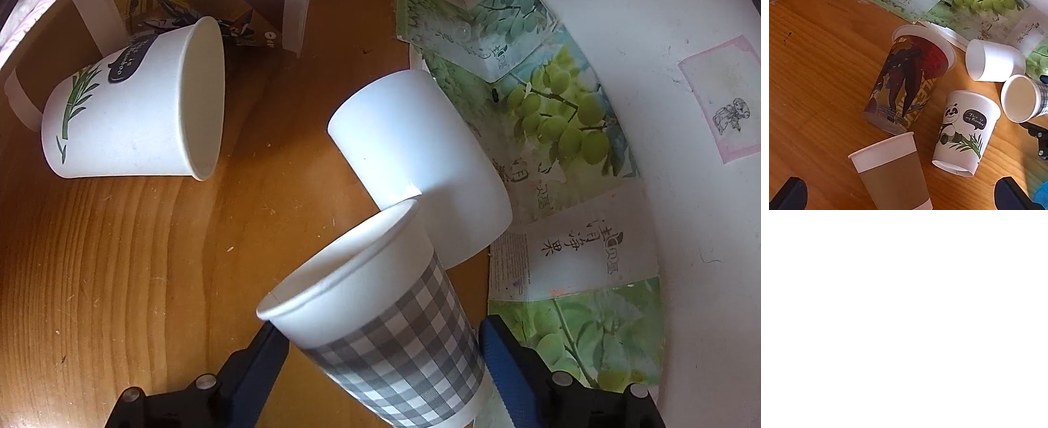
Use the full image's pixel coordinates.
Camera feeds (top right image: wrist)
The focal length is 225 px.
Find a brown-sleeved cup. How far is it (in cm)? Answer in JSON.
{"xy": [894, 181], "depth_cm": 19.9}
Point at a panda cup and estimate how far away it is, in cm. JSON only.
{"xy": [964, 136], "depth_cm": 23.3}
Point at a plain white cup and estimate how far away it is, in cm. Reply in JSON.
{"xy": [992, 60], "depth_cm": 29.4}
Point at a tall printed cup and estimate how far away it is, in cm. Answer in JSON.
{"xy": [906, 78], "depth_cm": 23.5}
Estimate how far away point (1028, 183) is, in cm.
28.9
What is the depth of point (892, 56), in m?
0.251
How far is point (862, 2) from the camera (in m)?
0.364
